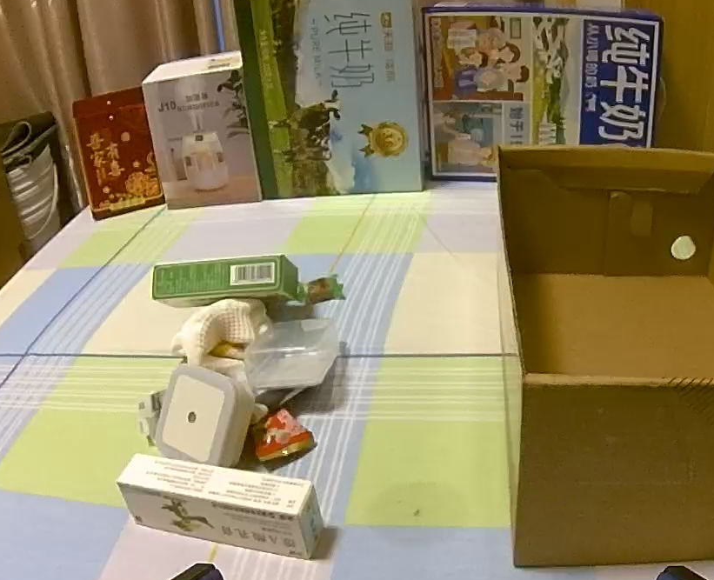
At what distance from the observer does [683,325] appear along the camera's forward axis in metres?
0.500

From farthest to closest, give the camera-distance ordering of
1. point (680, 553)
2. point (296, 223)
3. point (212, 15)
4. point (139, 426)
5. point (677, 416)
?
point (212, 15), point (296, 223), point (139, 426), point (680, 553), point (677, 416)

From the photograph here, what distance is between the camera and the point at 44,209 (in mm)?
1630

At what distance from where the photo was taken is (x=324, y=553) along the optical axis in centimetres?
34.9

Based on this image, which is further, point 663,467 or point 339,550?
point 339,550

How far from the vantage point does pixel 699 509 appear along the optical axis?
0.917 ft

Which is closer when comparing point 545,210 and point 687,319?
point 687,319

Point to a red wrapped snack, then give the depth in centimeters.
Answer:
[283, 438], 42.2 centimeters

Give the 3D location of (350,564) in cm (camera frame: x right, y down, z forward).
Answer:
(-0.6, 15.1, 34.0)

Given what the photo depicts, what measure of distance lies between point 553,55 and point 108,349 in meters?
0.568

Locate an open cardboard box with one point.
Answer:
(685, 370)

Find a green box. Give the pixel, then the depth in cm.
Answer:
(226, 280), 51.9 cm

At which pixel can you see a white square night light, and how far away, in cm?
[198, 416], 41.0 cm

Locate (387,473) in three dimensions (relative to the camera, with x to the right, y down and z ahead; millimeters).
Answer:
(19, 115, 401)

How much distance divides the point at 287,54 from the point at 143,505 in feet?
1.741

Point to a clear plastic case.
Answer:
(295, 356)

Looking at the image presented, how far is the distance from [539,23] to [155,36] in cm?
127.1

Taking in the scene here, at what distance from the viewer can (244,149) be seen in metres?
0.784

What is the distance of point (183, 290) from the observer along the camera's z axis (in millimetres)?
523

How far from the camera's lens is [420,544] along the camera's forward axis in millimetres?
345

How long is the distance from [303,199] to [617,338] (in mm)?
441

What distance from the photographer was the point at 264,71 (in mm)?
731

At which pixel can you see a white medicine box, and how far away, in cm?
[222,506], 34.5 cm
